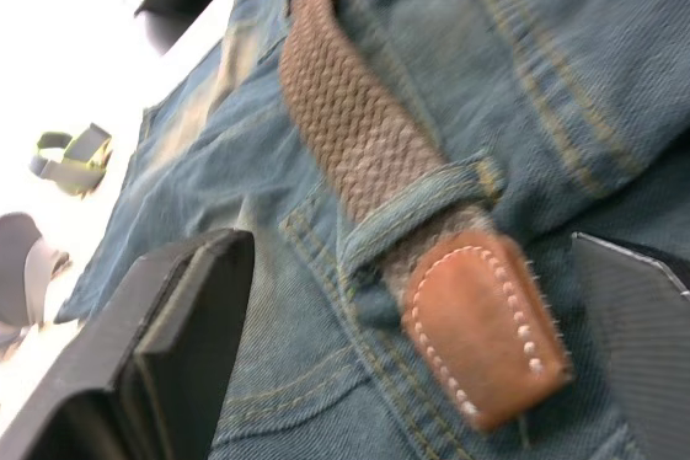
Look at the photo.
Suppose the camera were aimed squarely at the leather near (x=477, y=321). Which way, right or left, should it pan to center the belt strap near (x=368, y=144)?
Left
Of the left or right border of the picture, which does the leather near (x=477, y=321) sit away from?
Left
If you cropped rows off the bottom of the photo one at a time, which of the belt strap near (x=368, y=144) or the leather near (x=477, y=321) would disappear first?
The leather
